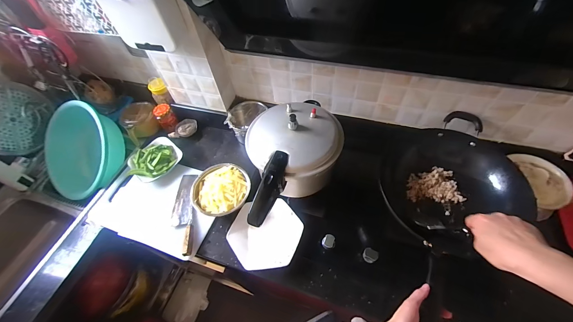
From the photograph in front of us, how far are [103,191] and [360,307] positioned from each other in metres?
0.947

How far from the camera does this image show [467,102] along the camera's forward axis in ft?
2.349

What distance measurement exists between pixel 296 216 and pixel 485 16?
80.1cm

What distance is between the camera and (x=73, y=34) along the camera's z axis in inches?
35.35

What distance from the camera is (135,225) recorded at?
2.888 ft

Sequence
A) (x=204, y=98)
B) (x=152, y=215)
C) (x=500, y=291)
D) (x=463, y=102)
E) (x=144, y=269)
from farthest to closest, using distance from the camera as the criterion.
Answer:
(x=144, y=269)
(x=204, y=98)
(x=152, y=215)
(x=463, y=102)
(x=500, y=291)

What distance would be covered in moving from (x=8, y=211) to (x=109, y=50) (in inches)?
28.55

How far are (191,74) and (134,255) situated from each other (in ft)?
2.858

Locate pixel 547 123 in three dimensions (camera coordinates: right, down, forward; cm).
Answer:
(73.9, -10.6, 69.9)

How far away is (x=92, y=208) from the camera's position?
2.911ft

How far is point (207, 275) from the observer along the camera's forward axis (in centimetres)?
142.9

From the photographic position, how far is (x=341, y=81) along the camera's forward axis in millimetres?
796

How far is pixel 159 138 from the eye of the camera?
990 millimetres

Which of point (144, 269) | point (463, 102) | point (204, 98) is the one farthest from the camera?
point (144, 269)

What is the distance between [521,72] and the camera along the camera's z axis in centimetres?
73.6

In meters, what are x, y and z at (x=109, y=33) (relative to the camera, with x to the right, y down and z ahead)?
(-0.573, -0.414, 0.801)

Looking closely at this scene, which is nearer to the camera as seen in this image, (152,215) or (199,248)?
(199,248)

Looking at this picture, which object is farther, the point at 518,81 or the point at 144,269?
the point at 144,269

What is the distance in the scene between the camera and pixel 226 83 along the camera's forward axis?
3.045 ft

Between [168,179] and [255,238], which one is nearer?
[255,238]

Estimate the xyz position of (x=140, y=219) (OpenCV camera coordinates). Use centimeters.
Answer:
(-52.0, 20.9, 87.8)

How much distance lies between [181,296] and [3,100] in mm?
1167

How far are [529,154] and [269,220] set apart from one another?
0.858 m
